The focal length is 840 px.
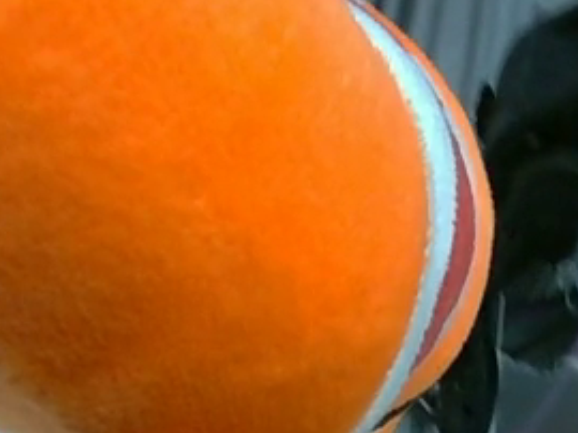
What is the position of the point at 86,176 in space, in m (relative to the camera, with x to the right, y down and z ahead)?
(-0.016, -0.003, 0.066)

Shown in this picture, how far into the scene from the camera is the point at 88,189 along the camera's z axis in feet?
0.22

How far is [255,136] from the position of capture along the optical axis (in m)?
0.07

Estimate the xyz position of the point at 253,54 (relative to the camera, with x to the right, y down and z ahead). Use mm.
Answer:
(-3, -13, 72)

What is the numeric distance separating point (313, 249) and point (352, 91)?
0.02 meters

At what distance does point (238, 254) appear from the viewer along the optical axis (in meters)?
0.07

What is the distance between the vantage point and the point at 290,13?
3.00 inches

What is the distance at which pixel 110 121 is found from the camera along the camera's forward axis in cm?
6.5

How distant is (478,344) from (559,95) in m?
0.13

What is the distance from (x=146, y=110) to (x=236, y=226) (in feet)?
0.04

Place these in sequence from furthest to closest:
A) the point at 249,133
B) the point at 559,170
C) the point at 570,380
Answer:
the point at 570,380
the point at 559,170
the point at 249,133

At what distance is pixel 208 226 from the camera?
0.07 metres

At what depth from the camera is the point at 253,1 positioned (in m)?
0.07

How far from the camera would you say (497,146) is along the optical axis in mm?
353

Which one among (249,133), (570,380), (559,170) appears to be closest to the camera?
(249,133)

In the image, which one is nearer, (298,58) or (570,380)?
(298,58)

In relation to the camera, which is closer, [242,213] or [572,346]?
[242,213]

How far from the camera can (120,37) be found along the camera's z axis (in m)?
0.07

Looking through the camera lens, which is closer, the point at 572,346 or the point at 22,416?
the point at 22,416

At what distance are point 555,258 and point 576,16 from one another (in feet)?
0.34

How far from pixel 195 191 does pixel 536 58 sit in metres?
0.32

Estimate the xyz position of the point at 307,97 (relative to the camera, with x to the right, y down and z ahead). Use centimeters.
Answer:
(0.2, -1.0, 7.8)
